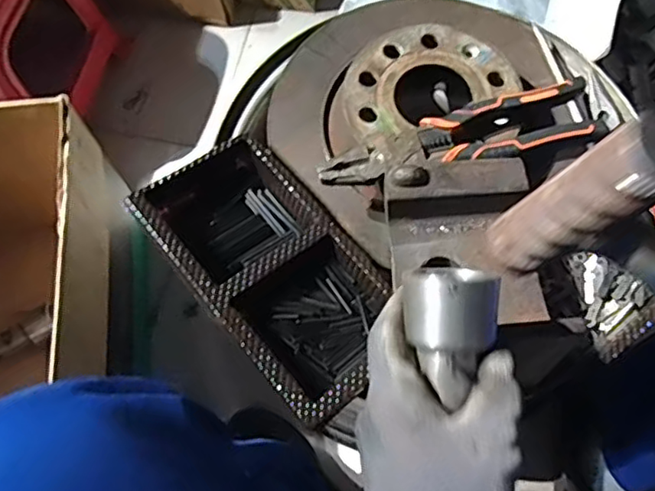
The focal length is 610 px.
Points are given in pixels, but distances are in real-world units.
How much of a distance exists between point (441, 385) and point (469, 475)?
0.046m

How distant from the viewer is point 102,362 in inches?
23.97

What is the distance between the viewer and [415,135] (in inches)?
17.97

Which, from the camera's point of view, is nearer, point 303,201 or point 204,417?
point 204,417

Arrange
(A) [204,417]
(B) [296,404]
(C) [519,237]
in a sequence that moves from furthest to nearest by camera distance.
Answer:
(B) [296,404], (A) [204,417], (C) [519,237]

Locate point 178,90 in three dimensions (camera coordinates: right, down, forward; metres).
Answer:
(-0.225, -0.236, 0.936)

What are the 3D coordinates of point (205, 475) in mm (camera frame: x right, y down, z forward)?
(-67, 127, 340)

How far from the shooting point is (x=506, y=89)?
48.6cm

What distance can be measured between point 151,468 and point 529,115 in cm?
40.5

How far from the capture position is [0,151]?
67.6 cm

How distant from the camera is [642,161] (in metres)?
0.163

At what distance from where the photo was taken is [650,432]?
0.559 m

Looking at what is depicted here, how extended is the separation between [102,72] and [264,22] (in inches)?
10.52

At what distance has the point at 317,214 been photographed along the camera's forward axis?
0.477 metres

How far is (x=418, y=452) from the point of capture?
27.2 centimetres

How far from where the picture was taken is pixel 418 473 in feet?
0.882

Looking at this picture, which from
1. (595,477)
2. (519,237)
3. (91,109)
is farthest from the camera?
(91,109)

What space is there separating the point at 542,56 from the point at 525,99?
0.342ft

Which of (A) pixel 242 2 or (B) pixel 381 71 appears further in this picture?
(A) pixel 242 2

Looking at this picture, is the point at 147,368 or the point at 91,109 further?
the point at 91,109

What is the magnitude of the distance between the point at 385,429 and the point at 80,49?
86.1cm

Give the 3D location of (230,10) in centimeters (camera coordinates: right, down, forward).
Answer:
(-15.2, -37.2, 96.8)

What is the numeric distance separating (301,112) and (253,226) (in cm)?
10.8
